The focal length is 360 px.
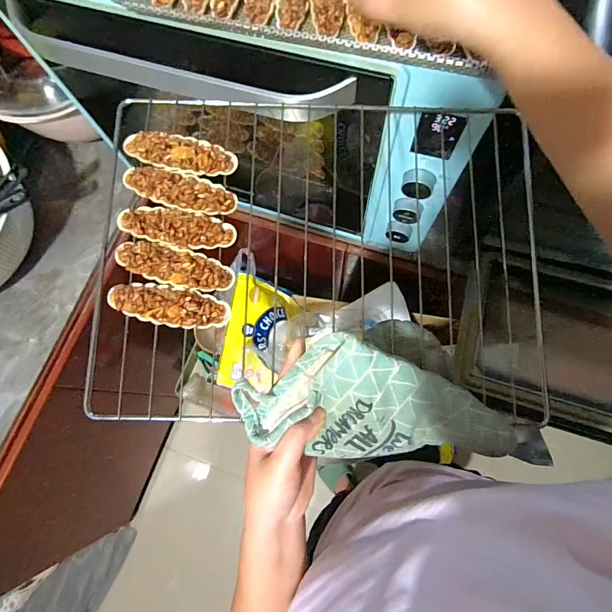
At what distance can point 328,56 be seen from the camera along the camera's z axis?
0.360 m

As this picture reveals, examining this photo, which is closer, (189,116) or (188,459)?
(189,116)

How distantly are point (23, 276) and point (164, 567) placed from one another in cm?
132.2

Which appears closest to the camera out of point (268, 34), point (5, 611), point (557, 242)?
point (268, 34)

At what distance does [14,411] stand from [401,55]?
882 millimetres

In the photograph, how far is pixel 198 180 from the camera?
0.324 metres

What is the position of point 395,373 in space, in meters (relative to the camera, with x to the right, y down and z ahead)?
(0.069, 0.053, 0.277)

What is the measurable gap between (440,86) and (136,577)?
184.6 centimetres

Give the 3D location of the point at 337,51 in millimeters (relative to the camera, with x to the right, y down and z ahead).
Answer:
(31, -248, 349)

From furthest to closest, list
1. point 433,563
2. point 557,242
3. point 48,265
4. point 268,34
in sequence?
point 48,265, point 557,242, point 268,34, point 433,563

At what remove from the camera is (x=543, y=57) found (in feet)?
0.760

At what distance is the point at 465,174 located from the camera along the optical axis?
0.620 meters

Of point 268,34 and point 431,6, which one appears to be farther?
point 268,34

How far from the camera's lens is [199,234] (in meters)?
0.316

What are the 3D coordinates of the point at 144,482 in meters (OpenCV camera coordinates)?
(-0.629, 0.688, 1.401)

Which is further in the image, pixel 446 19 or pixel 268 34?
pixel 268 34

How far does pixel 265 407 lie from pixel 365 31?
0.358 m

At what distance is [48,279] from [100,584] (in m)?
1.304

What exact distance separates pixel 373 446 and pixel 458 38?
309 mm

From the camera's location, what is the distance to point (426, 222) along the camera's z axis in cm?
58.7

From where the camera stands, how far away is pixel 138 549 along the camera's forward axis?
4.667 ft

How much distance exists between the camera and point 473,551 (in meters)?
0.235

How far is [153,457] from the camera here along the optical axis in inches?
55.16
